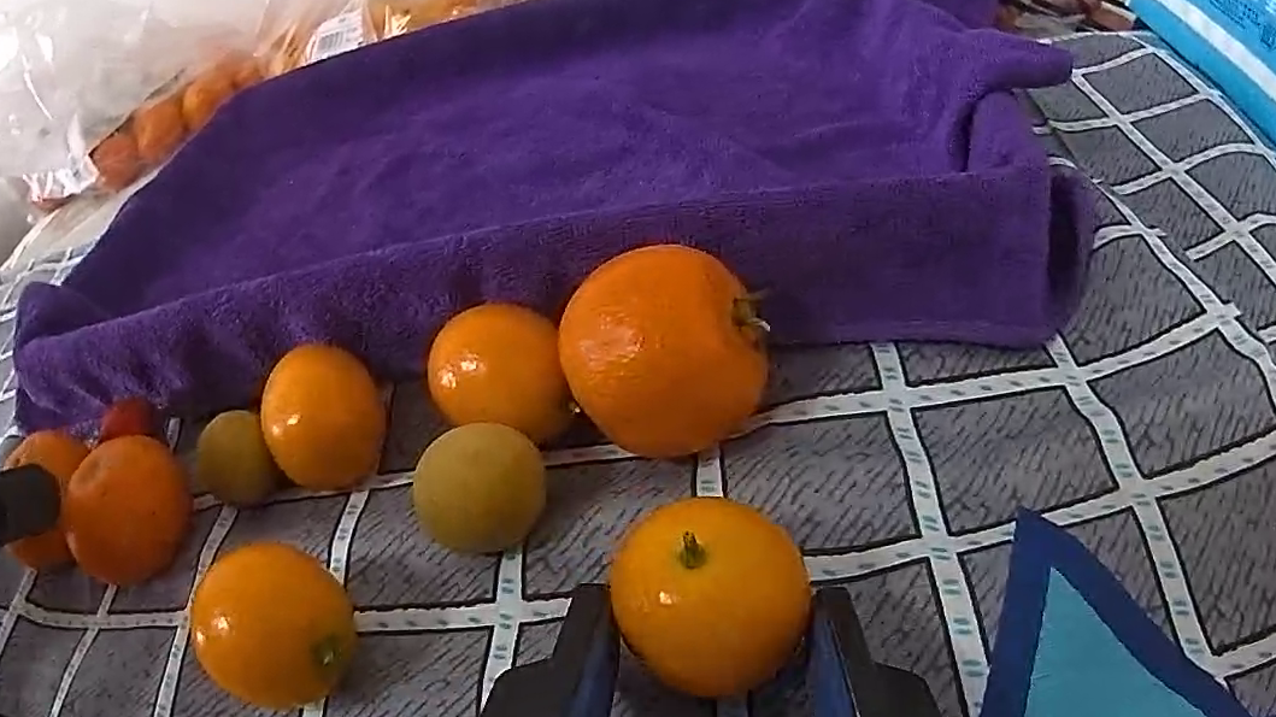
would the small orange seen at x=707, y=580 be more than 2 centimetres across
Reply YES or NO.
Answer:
YES.
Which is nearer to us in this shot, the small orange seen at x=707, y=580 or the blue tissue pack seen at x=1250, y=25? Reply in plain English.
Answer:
Of the small orange seen at x=707, y=580 and the blue tissue pack seen at x=1250, y=25, the lower depth value goes to the small orange.
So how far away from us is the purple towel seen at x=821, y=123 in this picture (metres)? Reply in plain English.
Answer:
From the lens, the purple towel seen at x=821, y=123 is about 0.236 metres away.
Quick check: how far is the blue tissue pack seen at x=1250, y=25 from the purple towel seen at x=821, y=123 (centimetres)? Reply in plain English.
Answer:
The real-world distance between the blue tissue pack seen at x=1250, y=25 and the purple towel seen at x=821, y=123 is approximately 17.7 centimetres.
